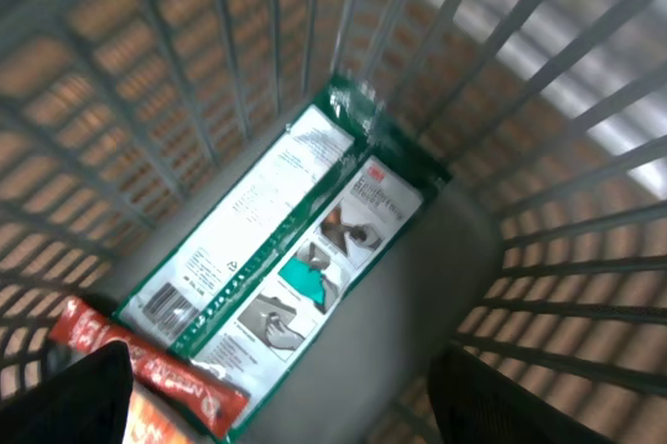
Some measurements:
Prompt: After a 180-degree roll of the camera about its lens axis, is the glossy red foil pouch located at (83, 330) pictured to the right or left of the pale green packet located at (234, 302)?
A) left B) right
Response: B) right

Prompt: If this photo were mirrored left-to-right, would the glossy red foil pouch appear on the left or right of the pale green packet located at (234, 302)?
A) right B) left
Response: A) right

Prompt: If the black-and-white barcode were pushed sideways toward the image's middle, would it go right or left?
A) right B) left
Response: A) right

